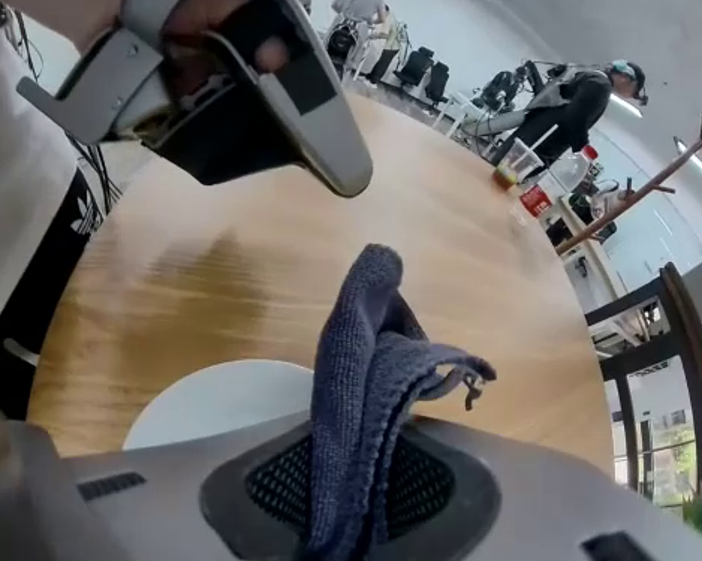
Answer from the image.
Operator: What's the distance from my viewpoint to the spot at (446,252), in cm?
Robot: 25.3
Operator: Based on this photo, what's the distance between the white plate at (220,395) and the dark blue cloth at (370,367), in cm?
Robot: 8.1
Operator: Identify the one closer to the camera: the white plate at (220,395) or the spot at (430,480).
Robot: spot at (430,480)
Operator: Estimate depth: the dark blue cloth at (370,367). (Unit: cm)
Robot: 9.2
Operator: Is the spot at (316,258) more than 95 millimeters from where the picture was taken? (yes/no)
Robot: Yes.
